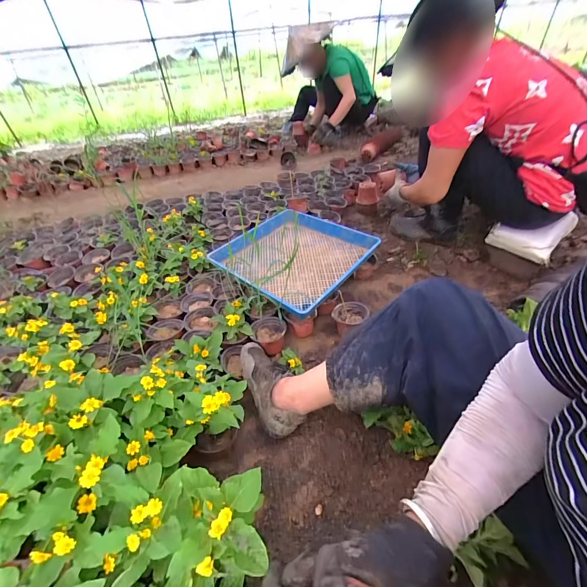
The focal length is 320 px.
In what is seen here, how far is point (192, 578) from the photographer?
1.341 feet

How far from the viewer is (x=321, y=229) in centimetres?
119.7

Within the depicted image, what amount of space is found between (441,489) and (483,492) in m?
0.040

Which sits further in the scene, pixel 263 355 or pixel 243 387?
pixel 263 355

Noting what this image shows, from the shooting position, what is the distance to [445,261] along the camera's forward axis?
1081 mm

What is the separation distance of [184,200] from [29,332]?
3.186 ft

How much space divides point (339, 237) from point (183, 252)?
1.868 ft

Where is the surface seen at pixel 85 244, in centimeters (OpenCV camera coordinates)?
(-86.9, -20.4, 132.0)

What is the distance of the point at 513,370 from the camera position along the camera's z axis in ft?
1.160

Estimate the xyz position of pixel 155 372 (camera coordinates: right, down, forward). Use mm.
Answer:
(-262, 150, 601)

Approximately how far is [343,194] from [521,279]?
2.685 ft

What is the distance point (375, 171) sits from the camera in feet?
5.545

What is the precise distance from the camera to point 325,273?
1.004 meters

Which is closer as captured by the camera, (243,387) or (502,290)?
(243,387)

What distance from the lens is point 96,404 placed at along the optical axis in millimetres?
542

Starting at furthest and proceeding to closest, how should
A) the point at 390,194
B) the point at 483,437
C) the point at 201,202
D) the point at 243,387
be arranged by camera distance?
the point at 201,202 > the point at 390,194 > the point at 243,387 > the point at 483,437

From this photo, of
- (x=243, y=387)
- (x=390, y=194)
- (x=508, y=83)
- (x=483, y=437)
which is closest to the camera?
(x=483, y=437)

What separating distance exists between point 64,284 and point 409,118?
88.05 inches

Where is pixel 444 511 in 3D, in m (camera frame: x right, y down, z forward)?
(0.153, 0.222, 0.321)

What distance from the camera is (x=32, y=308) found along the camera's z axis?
98.5 cm

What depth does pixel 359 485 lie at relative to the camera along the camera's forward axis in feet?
1.997

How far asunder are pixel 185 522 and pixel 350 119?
7.541 feet
